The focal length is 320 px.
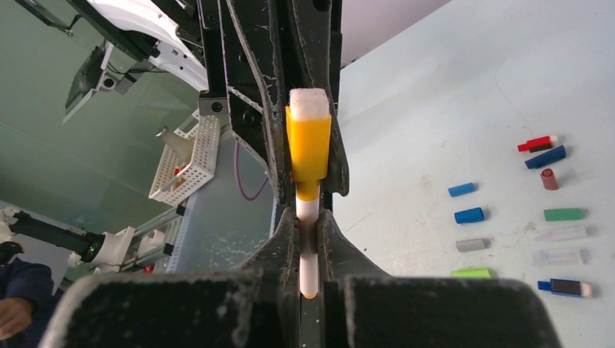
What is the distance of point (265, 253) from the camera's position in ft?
0.299

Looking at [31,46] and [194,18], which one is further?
[31,46]

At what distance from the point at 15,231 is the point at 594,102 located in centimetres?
129.3

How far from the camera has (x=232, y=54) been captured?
5.97 inches

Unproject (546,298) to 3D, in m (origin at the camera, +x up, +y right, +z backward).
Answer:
(-0.122, 0.235, -0.304)

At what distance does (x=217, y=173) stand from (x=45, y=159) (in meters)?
1.207

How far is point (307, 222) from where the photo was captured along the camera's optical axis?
0.389ft

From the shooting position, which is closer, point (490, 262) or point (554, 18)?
point (490, 262)

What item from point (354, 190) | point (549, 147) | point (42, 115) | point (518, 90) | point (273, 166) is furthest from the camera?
point (42, 115)

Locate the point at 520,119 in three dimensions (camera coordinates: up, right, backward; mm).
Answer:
(73, 282, -413)

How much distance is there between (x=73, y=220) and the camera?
6.377ft

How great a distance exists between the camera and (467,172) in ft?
1.395

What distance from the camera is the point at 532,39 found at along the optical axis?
0.462 metres

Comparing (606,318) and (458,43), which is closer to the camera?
(606,318)

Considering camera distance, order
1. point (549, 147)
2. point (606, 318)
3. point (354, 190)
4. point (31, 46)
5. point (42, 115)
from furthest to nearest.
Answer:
point (42, 115) > point (31, 46) > point (354, 190) > point (549, 147) > point (606, 318)

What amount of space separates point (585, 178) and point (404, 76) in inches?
13.90

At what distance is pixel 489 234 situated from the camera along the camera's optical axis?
36.8 cm

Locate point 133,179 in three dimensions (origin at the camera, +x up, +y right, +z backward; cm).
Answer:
(-3.0, -92.9, -170.2)

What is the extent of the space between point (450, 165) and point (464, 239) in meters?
0.112

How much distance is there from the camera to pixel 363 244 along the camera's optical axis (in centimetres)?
47.6

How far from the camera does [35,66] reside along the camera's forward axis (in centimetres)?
121.0

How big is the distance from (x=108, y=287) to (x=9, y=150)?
2014 mm

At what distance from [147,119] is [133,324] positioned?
1.603 meters
